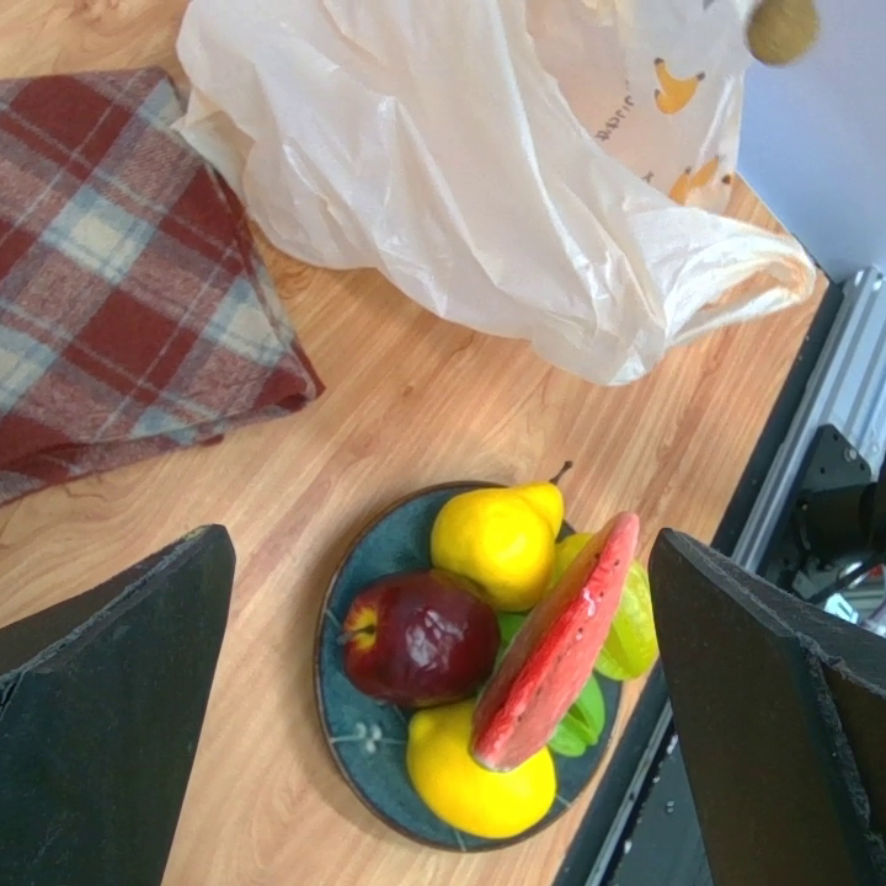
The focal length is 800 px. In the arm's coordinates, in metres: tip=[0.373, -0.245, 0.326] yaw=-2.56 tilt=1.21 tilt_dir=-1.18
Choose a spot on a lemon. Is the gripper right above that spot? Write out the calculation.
Lemon: pixel (490, 804)
Where the gripper would land: (174, 638)
Offset right in the image ~ 0.158 m
Offset up in the image ~ -0.081 m
Image right, in the arm's axes = (cos(yaw), sin(yaw)) = (cos(-2.56), sin(-2.56)) = (-0.836, -0.549)
Image up, in the arm's axes = (-sin(yaw), cos(yaw)) = (0.549, -0.836)
Move = offset right * image right + offset up * image up = 0.158 * (-0.836, -0.549) + (-0.081) * (0.549, -0.836) = (-0.177, -0.019) m
Goal = tip + move = (0.373, -0.245) + (-0.177, -0.019) = (0.196, -0.264) m
Length of the move = sqrt((-0.177)**2 + (-0.019)**2) = 0.178 m
Lined up (within 0.02 m)? 0.178 >= 0.02, so no
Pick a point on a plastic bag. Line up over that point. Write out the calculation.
Plastic bag: pixel (387, 112)
Where the gripper would land: (174, 638)
Offset right in the image ~ 0.049 m
Offset up in the image ~ 0.236 m
Image right, in the arm's axes = (cos(yaw), sin(yaw)) = (cos(-2.56), sin(-2.56)) = (-0.836, -0.549)
Image up, in the arm's axes = (-sin(yaw), cos(yaw)) = (0.549, -0.836)
Move = offset right * image right + offset up * image up = 0.049 * (-0.836, -0.549) + 0.236 * (0.549, -0.836) = (0.089, -0.224) m
Goal = tip + move = (0.373, -0.245) + (0.089, -0.224) = (0.462, -0.469) m
Length of the move = sqrt(0.089**2 + (-0.224)**2) = 0.241 m
Lined up before moving (within 0.02 m)? 0.241 >= 0.02, so no
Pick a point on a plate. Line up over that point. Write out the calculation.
Plate: pixel (364, 724)
Where the gripper would land: (174, 638)
Offset right in the image ~ 0.103 m
Offset up in the image ~ -0.043 m
Image right, in the arm's axes = (cos(yaw), sin(yaw)) = (cos(-2.56), sin(-2.56)) = (-0.836, -0.549)
Image up, in the arm's axes = (-sin(yaw), cos(yaw)) = (0.549, -0.836)
Move = offset right * image right + offset up * image up = 0.103 * (-0.836, -0.549) + (-0.043) * (0.549, -0.836) = (-0.110, -0.021) m
Goal = tip + move = (0.373, -0.245) + (-0.110, -0.021) = (0.263, -0.266) m
Length of the move = sqrt((-0.110)**2 + (-0.021)**2) = 0.112 m
Lined up before moving (within 0.02 m)? 0.112 >= 0.02, so no
